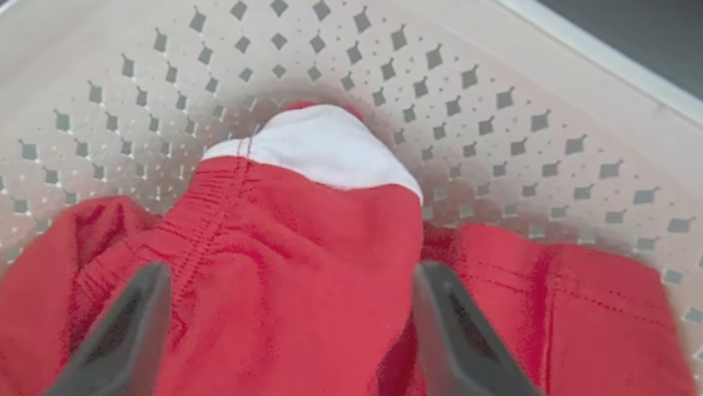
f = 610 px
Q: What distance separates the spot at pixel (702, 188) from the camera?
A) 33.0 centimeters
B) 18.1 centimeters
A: B
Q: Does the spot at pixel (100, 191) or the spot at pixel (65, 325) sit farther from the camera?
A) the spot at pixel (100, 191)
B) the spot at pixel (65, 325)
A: A
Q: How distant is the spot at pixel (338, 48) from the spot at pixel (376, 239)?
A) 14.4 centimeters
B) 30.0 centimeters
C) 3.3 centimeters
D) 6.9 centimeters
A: D
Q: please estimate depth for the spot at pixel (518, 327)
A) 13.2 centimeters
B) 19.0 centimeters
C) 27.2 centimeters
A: B
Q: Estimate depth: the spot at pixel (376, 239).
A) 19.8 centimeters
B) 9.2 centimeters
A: A
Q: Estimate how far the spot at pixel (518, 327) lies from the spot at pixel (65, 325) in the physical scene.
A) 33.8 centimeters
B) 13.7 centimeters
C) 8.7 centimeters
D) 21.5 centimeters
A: B
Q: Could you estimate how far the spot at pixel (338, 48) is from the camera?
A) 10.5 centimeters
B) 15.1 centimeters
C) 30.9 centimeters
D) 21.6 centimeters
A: D
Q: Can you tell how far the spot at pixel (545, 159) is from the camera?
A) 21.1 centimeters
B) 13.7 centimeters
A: A
